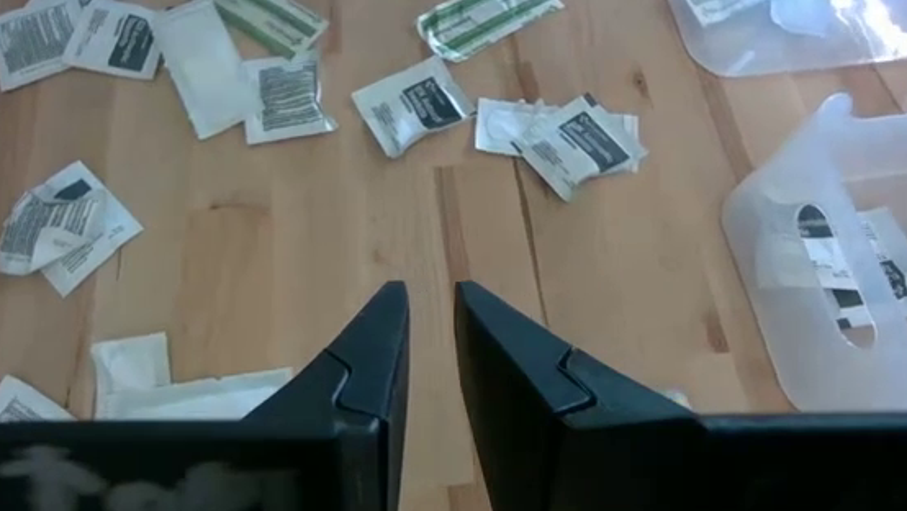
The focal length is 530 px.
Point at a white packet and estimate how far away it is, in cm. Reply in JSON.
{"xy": [415, 102], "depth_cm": 30.3}
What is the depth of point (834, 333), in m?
0.213
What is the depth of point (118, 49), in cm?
31.2
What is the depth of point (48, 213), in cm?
26.5
